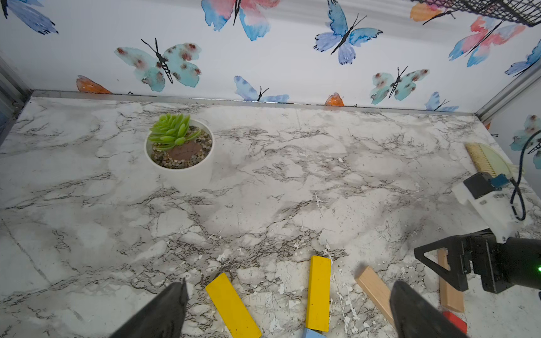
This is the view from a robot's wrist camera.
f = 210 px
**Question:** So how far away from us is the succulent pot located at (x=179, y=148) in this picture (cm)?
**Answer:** Seen from the camera, the succulent pot located at (x=179, y=148) lies at a depth of 30.6 cm.

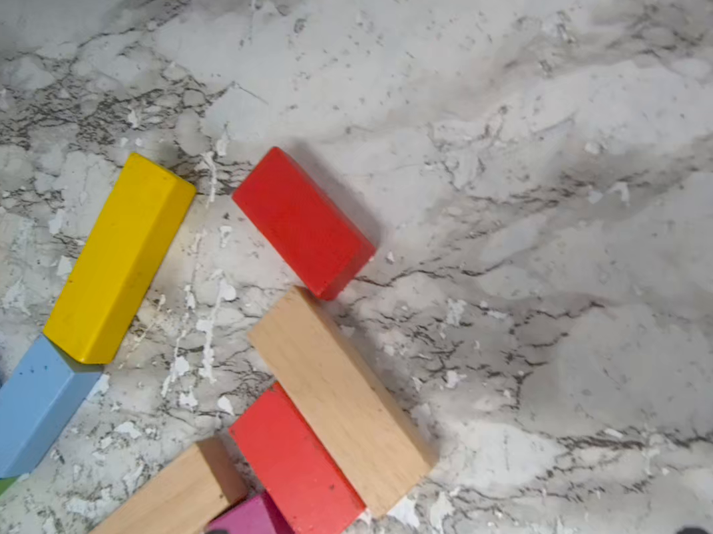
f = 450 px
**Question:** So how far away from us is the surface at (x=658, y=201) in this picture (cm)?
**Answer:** Seen from the camera, the surface at (x=658, y=201) lies at a depth of 15.7 cm.

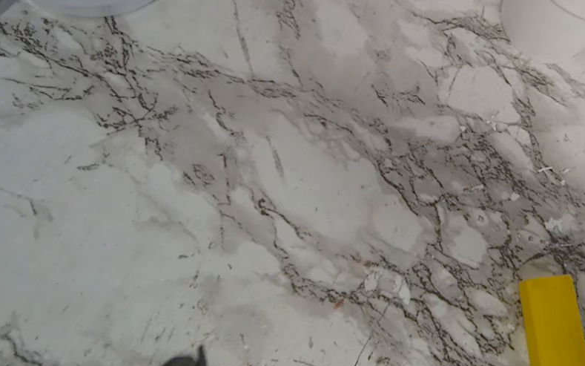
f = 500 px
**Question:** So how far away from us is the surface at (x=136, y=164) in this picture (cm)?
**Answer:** Seen from the camera, the surface at (x=136, y=164) lies at a depth of 30.4 cm.

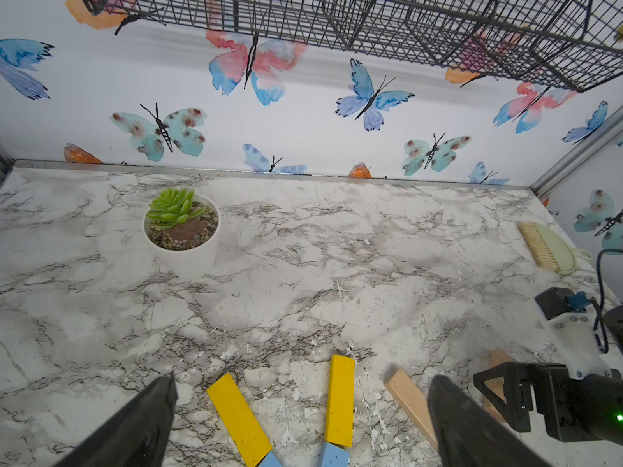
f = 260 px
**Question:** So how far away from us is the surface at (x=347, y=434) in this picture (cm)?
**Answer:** Seen from the camera, the surface at (x=347, y=434) lies at a depth of 30.0 cm.

